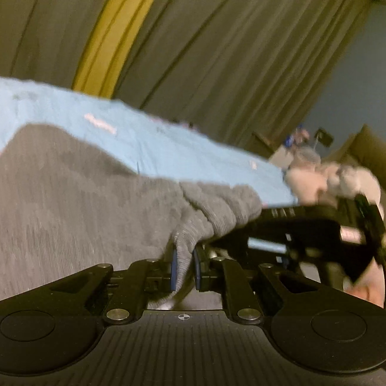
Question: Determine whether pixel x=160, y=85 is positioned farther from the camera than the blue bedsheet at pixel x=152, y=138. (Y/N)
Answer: Y.

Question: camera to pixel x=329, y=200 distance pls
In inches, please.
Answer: Roughly 24.6 in.

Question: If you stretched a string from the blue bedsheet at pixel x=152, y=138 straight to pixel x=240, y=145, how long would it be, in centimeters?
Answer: Roughly 121.8 cm.

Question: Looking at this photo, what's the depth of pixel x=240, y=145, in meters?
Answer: Roughly 1.621 m.

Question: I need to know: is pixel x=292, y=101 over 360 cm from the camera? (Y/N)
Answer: N.

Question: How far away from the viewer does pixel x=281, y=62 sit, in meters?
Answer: Roughly 1.263 m.

